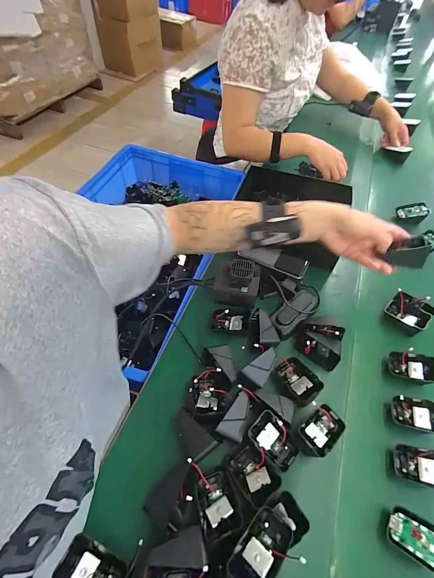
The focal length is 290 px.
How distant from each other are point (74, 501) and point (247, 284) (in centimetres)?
35.7

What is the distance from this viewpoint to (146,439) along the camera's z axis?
15.45 inches

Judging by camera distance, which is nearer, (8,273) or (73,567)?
(8,273)

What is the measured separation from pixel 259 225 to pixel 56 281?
24.4 cm

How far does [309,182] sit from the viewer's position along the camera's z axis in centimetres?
62.9

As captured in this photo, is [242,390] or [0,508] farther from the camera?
[242,390]

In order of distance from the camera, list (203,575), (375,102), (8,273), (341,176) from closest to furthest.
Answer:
(8,273) < (203,575) < (341,176) < (375,102)

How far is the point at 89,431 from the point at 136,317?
0.381 m

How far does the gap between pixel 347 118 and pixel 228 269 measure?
829 millimetres

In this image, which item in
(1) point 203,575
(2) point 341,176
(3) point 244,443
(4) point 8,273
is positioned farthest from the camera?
(2) point 341,176

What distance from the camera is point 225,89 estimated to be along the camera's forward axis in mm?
701

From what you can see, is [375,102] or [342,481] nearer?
[342,481]

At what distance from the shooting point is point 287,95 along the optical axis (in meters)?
0.746

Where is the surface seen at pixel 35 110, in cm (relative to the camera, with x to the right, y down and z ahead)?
(-133.0, -132.7, 218.7)

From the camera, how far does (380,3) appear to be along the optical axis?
1.662 m

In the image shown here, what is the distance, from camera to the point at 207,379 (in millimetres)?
439

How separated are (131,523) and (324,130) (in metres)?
1.172

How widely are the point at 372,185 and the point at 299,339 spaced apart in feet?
2.214

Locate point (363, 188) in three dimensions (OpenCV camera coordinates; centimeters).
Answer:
(48.4, -33.0, 89.7)

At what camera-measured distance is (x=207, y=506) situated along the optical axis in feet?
1.146

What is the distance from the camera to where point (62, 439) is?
0.233m

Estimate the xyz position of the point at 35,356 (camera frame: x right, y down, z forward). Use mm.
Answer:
(-125, 46, 209)

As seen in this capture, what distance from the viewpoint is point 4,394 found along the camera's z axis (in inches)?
7.42
